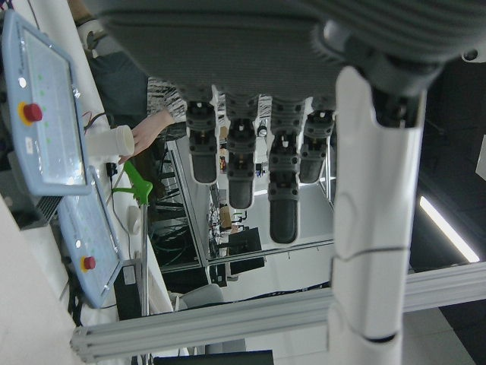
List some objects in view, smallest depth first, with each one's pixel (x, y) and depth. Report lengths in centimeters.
- aluminum profile beam: [451, 285]; 58.5 cm
- white cup: [119, 141]; 91.9 cm
- green plastic clamp: [140, 189]; 111.5 cm
- white cup: [134, 212]; 120.3 cm

